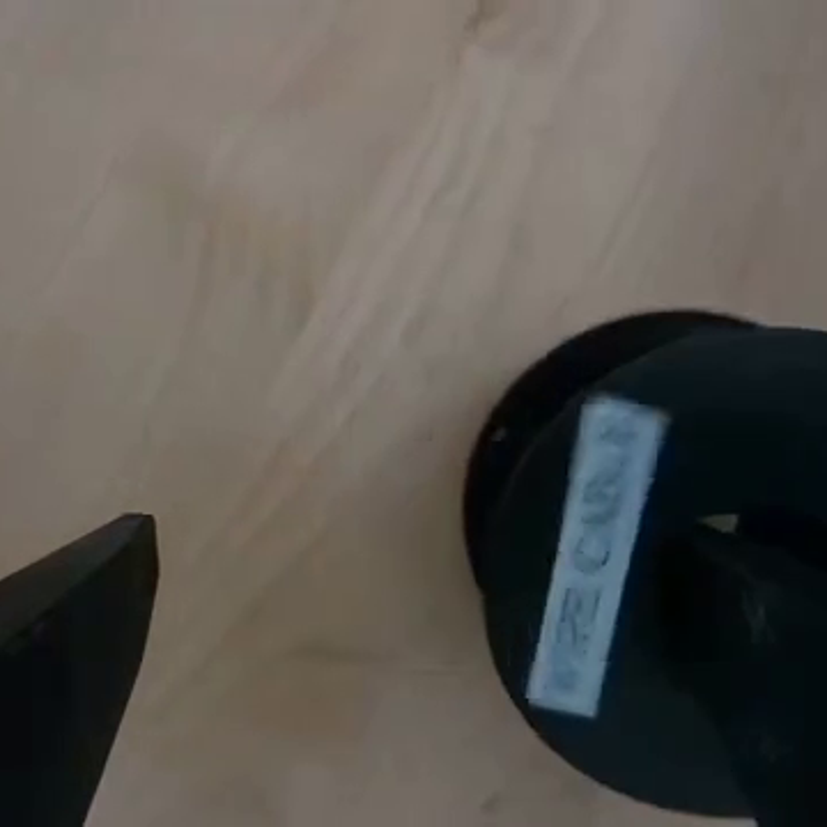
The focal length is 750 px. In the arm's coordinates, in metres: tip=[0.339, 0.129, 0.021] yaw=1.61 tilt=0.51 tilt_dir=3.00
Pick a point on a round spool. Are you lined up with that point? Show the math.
Round spool: pixel (818, 426)
Going straight down, the gripper lands at: (377, 548)
Error right in the image: about 0.050 m
Error up in the image: about 0.016 m
Image right, in the arm's axes = (cos(yaw), sin(yaw)) = (cos(1.61), sin(1.61)) = (-0.039, 0.999)
Image up, in the arm's axes = (-sin(yaw), cos(yaw)) = (-0.999, -0.039)
Move = error right * image right + error up * image up = 0.050 * (-0.039, 0.999) + 0.016 * (-0.999, -0.039) = (-0.018, 0.049) m
New position = tip + move = (0.339, 0.129) + (-0.018, 0.049) = (0.321, 0.178) m
Length of the move = sqrt((-0.018)^2 + 0.049^2) = 0.052 m
Lined up (within 0.02 m)? 0.052 >= 0.02, so no
